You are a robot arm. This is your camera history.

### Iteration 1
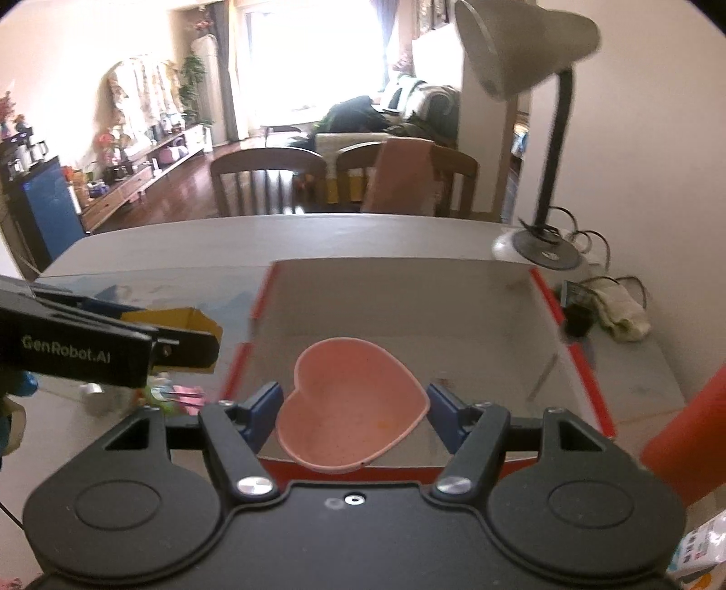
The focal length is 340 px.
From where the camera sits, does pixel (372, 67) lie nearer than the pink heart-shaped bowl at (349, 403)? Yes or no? no
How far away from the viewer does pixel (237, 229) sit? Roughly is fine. ~610 mm
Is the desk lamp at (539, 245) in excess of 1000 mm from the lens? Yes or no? no
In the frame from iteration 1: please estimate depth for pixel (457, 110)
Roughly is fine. ~1636 mm

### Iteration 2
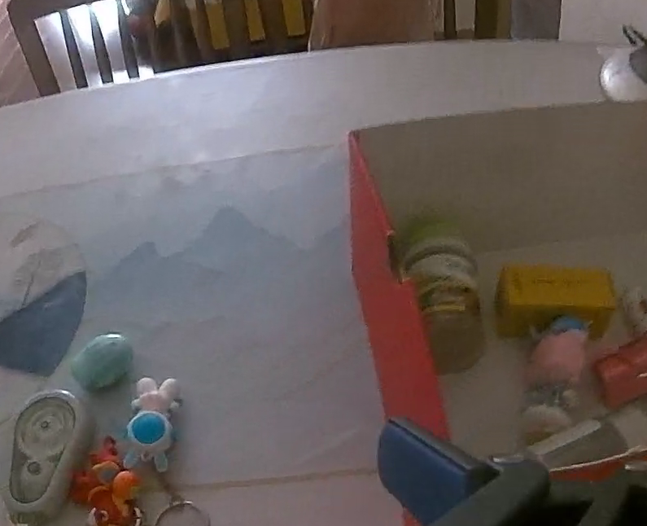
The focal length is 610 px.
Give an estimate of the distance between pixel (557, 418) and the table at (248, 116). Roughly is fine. ~378 mm
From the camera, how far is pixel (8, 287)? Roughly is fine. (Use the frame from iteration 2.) ~401 mm
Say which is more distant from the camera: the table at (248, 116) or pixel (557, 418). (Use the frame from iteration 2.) the table at (248, 116)
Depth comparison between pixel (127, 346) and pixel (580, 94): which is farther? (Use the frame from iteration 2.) pixel (580, 94)
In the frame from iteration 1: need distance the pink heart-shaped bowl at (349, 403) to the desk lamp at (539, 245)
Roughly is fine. ~478 mm
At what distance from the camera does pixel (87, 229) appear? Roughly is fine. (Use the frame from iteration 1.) ~1958 mm
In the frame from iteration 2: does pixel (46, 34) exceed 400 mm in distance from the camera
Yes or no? yes
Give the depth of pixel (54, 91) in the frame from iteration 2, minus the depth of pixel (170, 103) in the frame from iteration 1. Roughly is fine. -1893 mm
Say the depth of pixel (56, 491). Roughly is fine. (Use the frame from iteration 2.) ~275 mm
